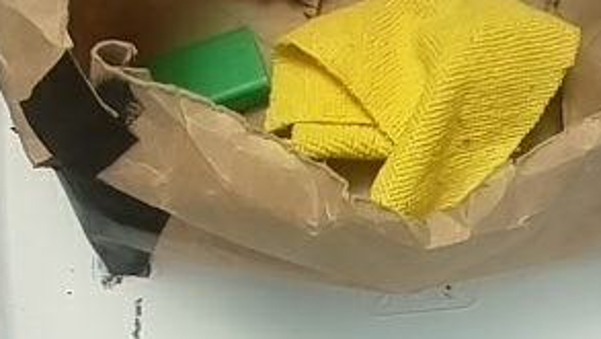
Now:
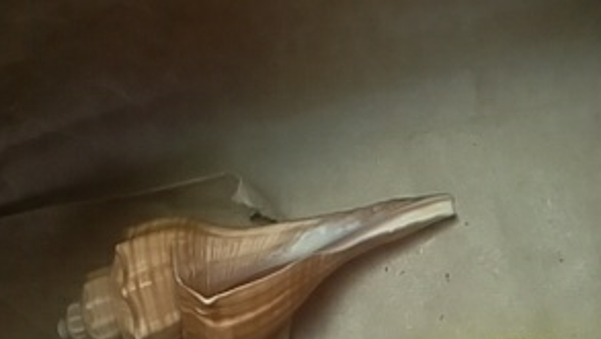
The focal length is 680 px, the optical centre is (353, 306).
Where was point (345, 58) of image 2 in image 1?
out of view
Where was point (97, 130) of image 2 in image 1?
out of view
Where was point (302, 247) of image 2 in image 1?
out of view
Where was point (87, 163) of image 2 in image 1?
out of view
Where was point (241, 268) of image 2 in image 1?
out of view
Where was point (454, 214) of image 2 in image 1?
out of view
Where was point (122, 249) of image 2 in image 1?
out of view
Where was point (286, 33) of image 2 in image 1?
out of view
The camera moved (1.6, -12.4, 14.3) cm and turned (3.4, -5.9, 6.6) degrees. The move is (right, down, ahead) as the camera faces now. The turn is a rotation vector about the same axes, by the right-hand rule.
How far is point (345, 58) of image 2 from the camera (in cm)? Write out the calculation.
Match in image 1: out of view, so can't triangulate
Estimated depth ≈ 15.2 cm
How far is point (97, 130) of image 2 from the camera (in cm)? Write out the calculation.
Match in image 1: out of view, so can't triangulate
Estimated depth ≈ 15.7 cm
